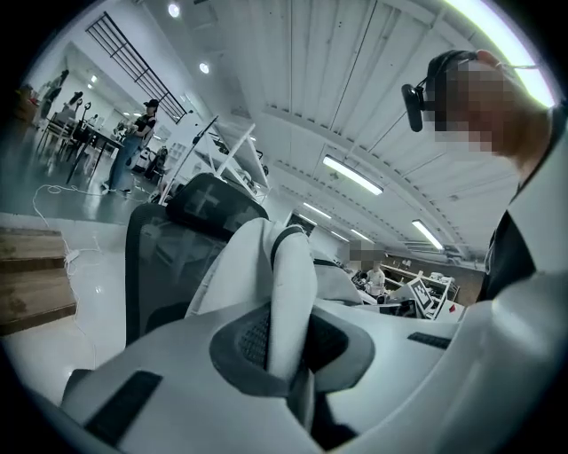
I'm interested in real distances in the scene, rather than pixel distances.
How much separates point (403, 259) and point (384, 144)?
4004 millimetres

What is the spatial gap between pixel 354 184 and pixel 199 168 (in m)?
6.01

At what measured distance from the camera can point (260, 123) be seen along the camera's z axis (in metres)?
2.22

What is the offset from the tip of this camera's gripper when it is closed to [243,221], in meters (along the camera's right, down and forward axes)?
(-0.161, -0.074, 0.354)

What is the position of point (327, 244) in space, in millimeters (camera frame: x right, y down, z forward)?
(1554, 650, 4890)

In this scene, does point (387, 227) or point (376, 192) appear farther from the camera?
point (387, 227)

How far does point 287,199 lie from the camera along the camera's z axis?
4619 mm

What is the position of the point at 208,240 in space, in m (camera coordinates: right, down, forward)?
(-0.256, 0.045, 0.401)

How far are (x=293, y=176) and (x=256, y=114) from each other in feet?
6.55

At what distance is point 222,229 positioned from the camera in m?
0.42

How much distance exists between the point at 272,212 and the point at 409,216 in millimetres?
4008

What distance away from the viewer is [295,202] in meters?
4.62

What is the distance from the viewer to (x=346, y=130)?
5.582 feet

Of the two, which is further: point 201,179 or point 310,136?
point 310,136

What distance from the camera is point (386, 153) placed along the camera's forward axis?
64.54 inches

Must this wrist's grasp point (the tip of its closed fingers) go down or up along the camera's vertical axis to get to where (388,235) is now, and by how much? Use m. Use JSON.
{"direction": "down", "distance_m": 0.217}

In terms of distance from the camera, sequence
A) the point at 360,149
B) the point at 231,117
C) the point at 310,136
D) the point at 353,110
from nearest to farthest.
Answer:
the point at 353,110 → the point at 360,149 → the point at 310,136 → the point at 231,117

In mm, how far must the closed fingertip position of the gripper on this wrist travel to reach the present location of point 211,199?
387

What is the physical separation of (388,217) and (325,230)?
2.24 meters

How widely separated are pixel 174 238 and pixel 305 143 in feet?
9.44

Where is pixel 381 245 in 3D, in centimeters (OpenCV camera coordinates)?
(364.5, 70.1, 452.6)

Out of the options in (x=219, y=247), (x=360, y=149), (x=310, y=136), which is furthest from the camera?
(x=310, y=136)

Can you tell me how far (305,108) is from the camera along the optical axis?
1.68m

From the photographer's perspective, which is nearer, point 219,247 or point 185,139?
point 219,247

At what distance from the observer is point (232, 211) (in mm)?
437

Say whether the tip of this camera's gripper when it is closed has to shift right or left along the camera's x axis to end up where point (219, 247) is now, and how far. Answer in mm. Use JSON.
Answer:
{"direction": "left", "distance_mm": 239}

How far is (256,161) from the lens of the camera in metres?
1.94
